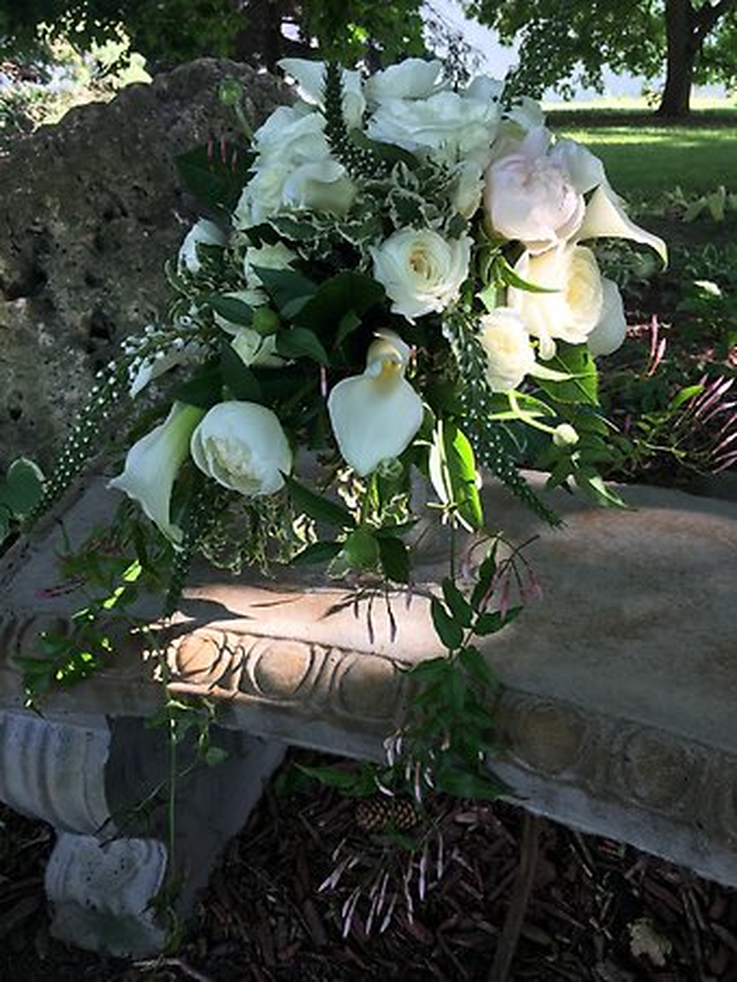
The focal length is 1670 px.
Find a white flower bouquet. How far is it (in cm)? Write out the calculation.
Position in the image: (367, 332)
Edge pixels: (124, 571), (558, 141)
Apparent span = √((558 − 124)² + (571 − 141)²) = 611 px
Real span ≈ 40.8 cm
Distance = focal length × real span / apparent span = 1670 × 40.8 / 611 = 111.5 cm
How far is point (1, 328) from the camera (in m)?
1.65
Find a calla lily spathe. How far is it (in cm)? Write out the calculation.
Position in the image: (376, 408)
Edge pixels: (358, 473), (395, 334)
Apparent span = √((395 − 358)² + (473 − 334)²) = 144 px
Real span ≈ 9.4 cm
Distance = focal length × real span / apparent span = 1670 × 9.4 / 144 = 109.0 cm
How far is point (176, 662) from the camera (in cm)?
125.1
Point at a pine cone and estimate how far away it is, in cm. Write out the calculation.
Position in the image: (386, 813)
Edge pixels: (356, 813), (421, 813)
Apparent span = 421 − 356 = 65 px
Real span ≈ 5.8 cm
Distance = focal length × real span / apparent span = 1670 × 5.8 / 65 = 149.0 cm
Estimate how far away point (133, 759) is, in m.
1.52
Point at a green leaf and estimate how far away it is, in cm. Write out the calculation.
Position in the image: (456, 473)
Edge pixels: (441, 419), (471, 530)
Apparent span = √((471 − 441)² + (530 − 419)²) = 115 px
Real span ≈ 7.9 cm
Distance = focal length × real span / apparent span = 1670 × 7.9 / 115 = 114.7 cm
